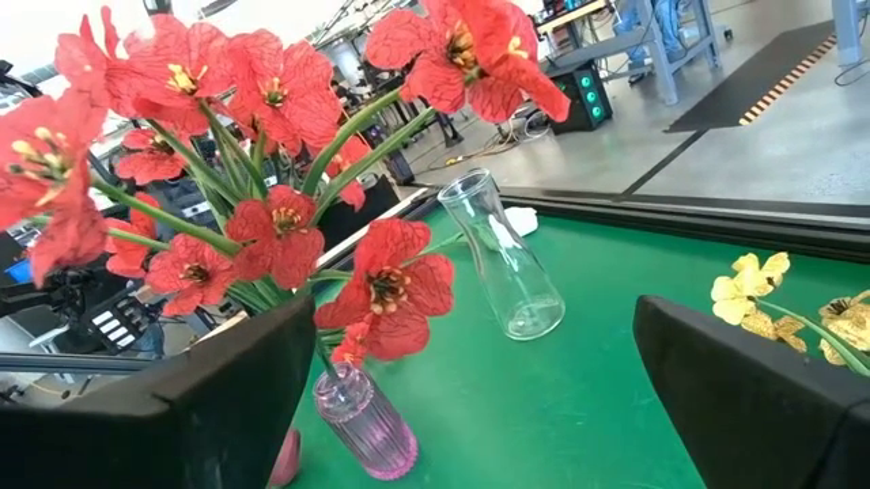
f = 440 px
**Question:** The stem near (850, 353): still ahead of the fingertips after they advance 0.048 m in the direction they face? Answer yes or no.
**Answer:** yes

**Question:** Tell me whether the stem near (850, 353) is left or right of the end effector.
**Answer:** Right, judging by the image.

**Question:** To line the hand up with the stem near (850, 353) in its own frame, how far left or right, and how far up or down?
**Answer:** It's 0.188 m to the right and 0.068 m down.

